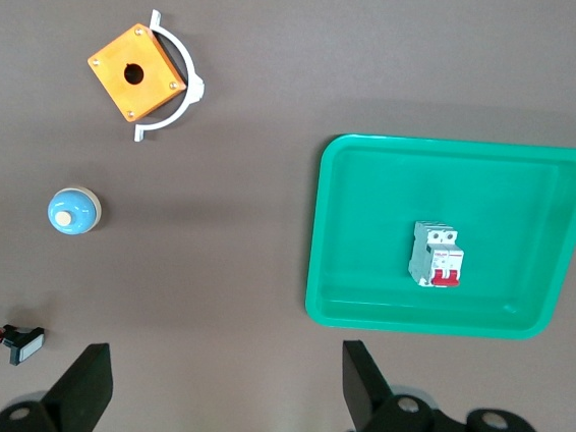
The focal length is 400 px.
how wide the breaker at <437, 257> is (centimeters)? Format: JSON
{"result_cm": 6.2}
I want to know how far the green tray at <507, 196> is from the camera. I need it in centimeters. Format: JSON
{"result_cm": 51.0}
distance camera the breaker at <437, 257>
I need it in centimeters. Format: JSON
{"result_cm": 46.9}
